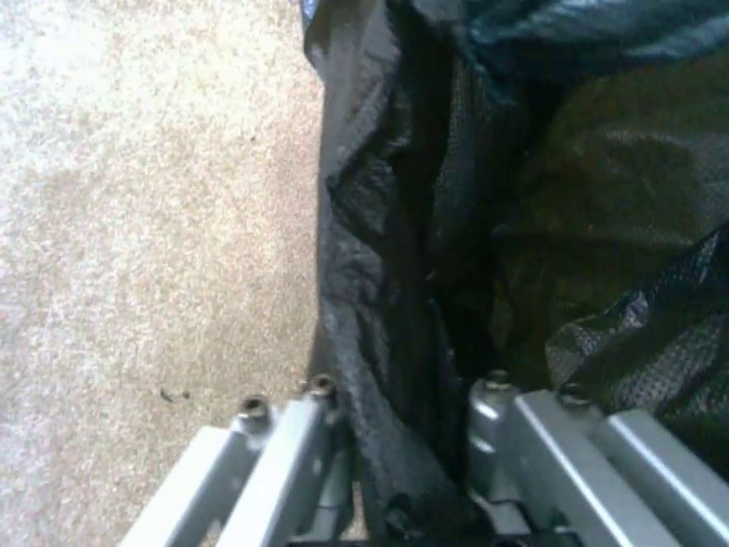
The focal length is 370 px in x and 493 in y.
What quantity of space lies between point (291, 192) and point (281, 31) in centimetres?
16.1

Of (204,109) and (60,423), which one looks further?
(204,109)

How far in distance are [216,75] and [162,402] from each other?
0.878ft

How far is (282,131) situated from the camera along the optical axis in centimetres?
40.4

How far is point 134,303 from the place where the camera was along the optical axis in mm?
338

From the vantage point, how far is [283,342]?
1.147 feet

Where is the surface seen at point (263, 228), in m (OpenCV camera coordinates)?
(-0.101, -0.038, 0.374)

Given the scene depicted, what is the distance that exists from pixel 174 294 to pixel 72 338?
87mm

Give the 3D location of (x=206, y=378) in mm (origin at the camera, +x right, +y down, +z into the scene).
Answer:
(-141, 68, 331)

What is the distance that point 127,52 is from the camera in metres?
0.403

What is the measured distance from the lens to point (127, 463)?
0.999 feet

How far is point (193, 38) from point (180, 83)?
49 millimetres

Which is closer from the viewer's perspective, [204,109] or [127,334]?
[127,334]

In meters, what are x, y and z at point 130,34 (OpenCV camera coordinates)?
(-0.262, -0.205, 0.409)

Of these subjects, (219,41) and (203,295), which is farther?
(219,41)

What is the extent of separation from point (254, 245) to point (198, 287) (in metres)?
0.060

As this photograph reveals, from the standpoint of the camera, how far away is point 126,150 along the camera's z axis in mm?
375

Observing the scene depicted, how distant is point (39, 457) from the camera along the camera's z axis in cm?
29.6

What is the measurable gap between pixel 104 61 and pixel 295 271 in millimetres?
276

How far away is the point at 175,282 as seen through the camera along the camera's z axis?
1.143 ft

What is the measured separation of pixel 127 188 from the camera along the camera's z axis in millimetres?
365
